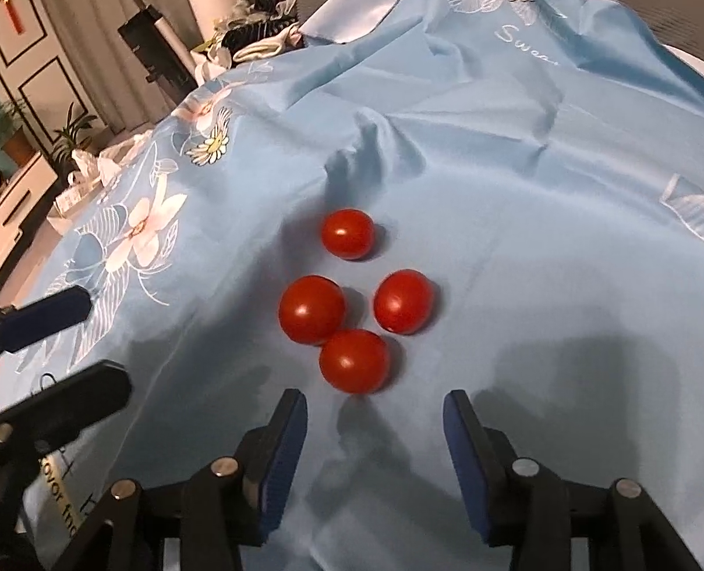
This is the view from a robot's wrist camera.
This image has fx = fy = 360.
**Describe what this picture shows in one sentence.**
Four small red tomatoes lie on a blue floral cloth in front of black gripper fingers, with a cluttered room in the background.

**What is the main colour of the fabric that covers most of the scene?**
The fabric is mainly light blue.

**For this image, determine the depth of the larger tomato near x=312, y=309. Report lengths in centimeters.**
roughly 15.3 cm

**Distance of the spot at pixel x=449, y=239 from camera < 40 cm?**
yes

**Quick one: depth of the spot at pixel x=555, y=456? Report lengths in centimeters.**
roughly 11.3 cm

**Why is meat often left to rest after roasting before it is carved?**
Resting helps the meat keep its juices when it is cut.

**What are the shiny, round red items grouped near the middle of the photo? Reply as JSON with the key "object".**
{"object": "tomatoes"}

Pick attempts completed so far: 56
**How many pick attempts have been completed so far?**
56 pick attempts

